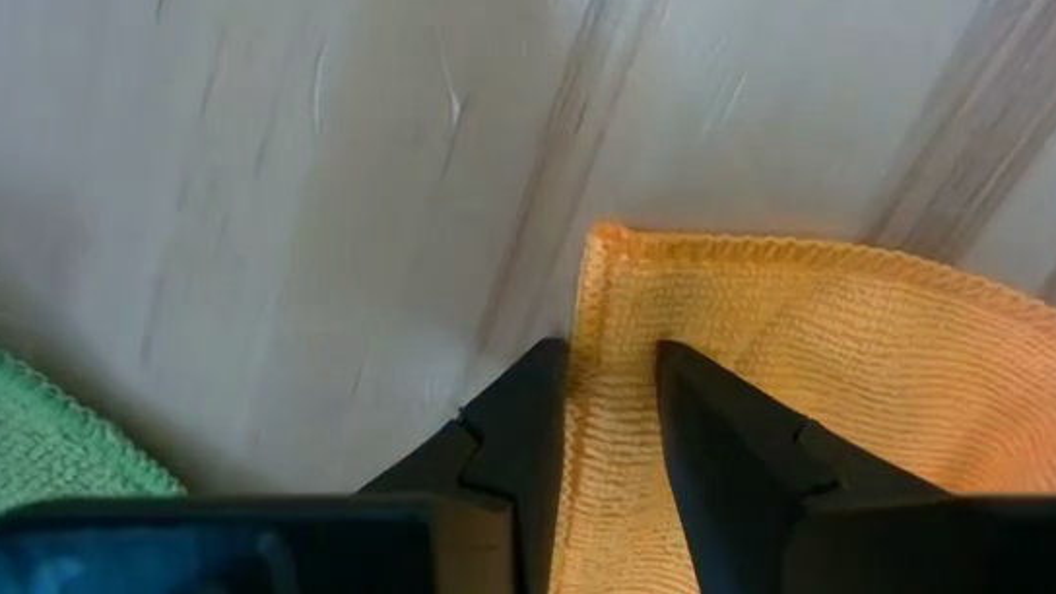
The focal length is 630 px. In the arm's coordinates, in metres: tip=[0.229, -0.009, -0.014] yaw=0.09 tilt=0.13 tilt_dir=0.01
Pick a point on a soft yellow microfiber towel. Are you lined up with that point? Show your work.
Soft yellow microfiber towel: pixel (938, 367)
Going straight down, the gripper lands at: (610, 365)
Offset right in the picture ≈ 0.054 m
Offset up in the picture ≈ 0.001 m
Picture right, in the arm's axes = (cos(yaw), sin(yaw)) = (cos(0.09), sin(0.09)) = (0.996, 0.090)
Picture up, in the arm's axes = (-sin(yaw), cos(yaw)) = (-0.090, 0.996)
Move = offset right × picture right + offset up × picture up = 0.054 × (0.996, 0.090) + 0.001 × (-0.090, 0.996) = (0.054, 0.006) m
New position = tip + move = (0.229, -0.009) + (0.054, 0.006) = (0.283, -0.003) m
Distance to move = √(0.054² + 0.006²) = 0.054 m
Lined up (within 0.02 m)? 0.054 ≥ 0.02, so no
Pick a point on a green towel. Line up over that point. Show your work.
Green towel: pixel (24, 447)
Going straight down, the gripper lands at: (610, 365)
Offset right in the picture ≈ -0.086 m
Offset up in the picture ≈ 0.001 m
Picture right, in the arm's axes = (cos(yaw), sin(yaw)) = (cos(0.09), sin(0.09)) = (0.996, 0.090)
Picture up, in the arm's axes = (-sin(yaw), cos(yaw)) = (-0.090, 0.996)
Move = offset right × picture right + offset up × picture up = -0.086 × (0.996, 0.090) + 0.001 × (-0.090, 0.996) = (-0.086, -0.007) m
New position = tip + move = (0.229, -0.009) + (-0.086, -0.007) = (0.143, -0.016) m
Distance to move = √((-0.086)² + (-0.007)²) = 0.086 m
Lined up to begin with (within 0.02 m)? 0.086 ≥ 0.02, so no
